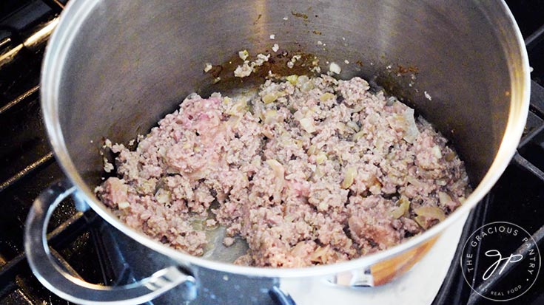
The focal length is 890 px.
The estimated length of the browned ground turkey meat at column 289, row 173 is 22.8 centimetres.
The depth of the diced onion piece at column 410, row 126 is 57.1 centimetres.
